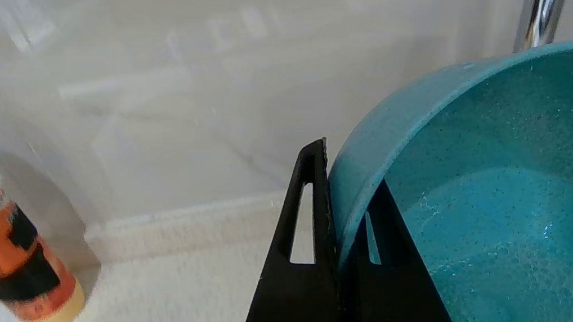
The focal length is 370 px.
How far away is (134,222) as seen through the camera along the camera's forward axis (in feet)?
1.367

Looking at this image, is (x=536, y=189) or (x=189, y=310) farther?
(x=189, y=310)

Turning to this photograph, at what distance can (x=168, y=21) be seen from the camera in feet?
0.996

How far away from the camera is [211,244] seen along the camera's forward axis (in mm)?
427

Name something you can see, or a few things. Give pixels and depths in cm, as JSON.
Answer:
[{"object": "orange bottle", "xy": [2, 244], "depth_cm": 31.1}]

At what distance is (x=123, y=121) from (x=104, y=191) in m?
0.092

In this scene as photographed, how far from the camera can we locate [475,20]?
1.038ft

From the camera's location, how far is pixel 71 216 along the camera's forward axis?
0.413 m

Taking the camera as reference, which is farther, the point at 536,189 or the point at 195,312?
the point at 195,312

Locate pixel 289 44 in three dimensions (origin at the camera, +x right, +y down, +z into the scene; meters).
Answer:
(0.002, -0.101, 0.320)

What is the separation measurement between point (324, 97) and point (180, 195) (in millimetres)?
188

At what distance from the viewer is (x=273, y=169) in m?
0.388

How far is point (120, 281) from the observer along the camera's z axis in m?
0.413

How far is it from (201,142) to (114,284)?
0.197 m

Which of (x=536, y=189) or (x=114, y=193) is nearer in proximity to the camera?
(x=536, y=189)

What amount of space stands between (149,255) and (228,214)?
11.3 centimetres

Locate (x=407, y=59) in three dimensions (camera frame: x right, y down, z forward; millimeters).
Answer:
(111, -93, 333)

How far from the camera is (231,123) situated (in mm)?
358
